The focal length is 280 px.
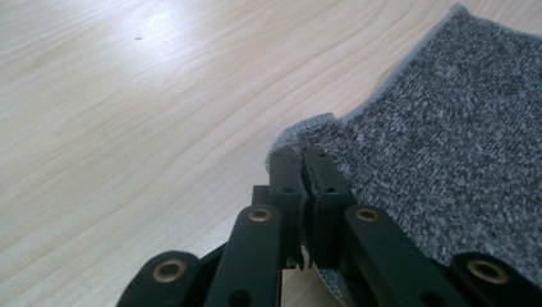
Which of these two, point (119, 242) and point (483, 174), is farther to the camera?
point (483, 174)

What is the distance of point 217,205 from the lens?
0.148 meters

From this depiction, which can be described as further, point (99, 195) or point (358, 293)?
point (99, 195)

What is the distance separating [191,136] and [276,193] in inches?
4.01

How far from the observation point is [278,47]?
210 millimetres

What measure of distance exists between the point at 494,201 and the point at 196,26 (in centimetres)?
22.8

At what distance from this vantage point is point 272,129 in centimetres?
17.5

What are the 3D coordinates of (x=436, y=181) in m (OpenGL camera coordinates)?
(0.097, -0.016, -0.159)

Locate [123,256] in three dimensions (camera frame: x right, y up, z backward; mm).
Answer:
(-71, -50, -132)

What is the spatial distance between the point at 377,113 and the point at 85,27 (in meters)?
0.219

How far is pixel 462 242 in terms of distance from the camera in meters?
0.131

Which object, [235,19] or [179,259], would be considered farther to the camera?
[235,19]

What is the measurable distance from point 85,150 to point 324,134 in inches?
5.48

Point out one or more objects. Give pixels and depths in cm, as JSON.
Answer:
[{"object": "cloth", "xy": [462, 128], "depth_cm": 17.9}]

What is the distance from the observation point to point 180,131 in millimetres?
168

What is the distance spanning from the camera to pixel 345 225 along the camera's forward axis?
72mm

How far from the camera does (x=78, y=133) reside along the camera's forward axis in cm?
16.1

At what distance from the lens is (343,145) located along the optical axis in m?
0.168
